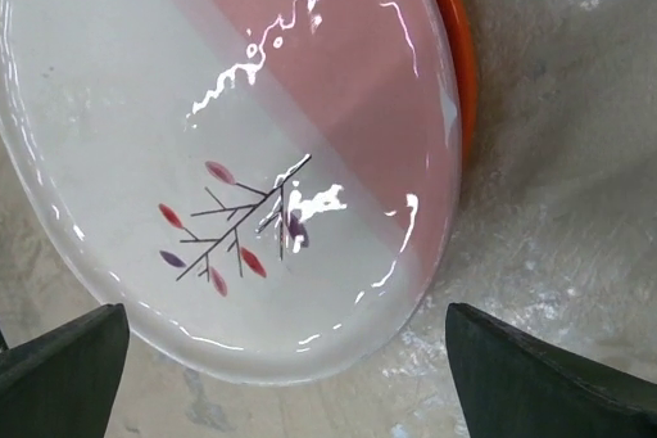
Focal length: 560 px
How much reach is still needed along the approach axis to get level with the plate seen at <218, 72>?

roughly 0.07 m

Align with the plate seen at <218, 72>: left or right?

left

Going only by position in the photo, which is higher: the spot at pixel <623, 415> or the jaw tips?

the jaw tips

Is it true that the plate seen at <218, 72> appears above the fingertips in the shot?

yes

